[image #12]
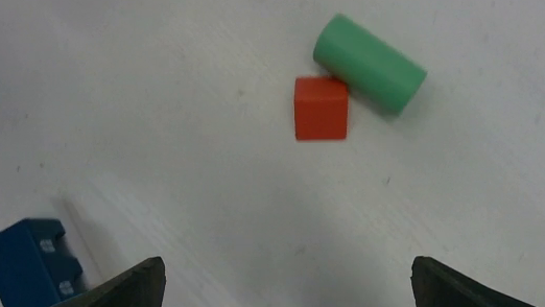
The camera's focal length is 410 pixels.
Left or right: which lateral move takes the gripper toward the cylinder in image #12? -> right
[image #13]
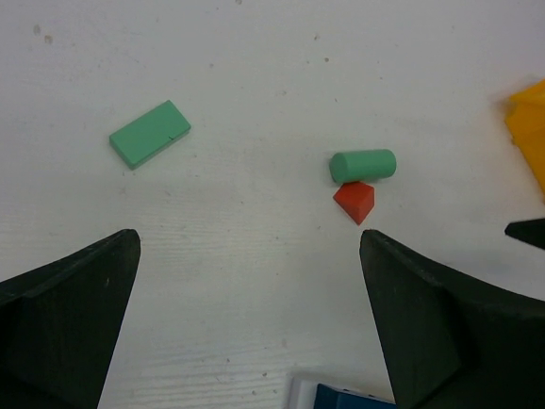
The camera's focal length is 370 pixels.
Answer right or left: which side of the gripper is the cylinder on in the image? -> right
